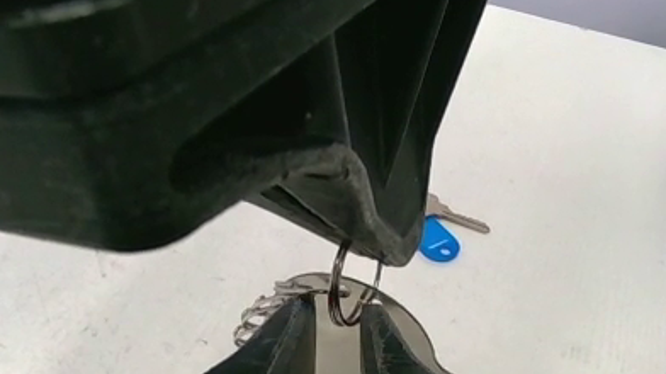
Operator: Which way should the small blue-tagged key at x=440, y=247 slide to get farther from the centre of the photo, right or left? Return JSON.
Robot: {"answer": "right"}
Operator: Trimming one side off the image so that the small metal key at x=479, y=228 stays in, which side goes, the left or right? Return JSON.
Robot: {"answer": "left"}
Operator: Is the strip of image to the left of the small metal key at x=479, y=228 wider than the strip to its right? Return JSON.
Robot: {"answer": "yes"}
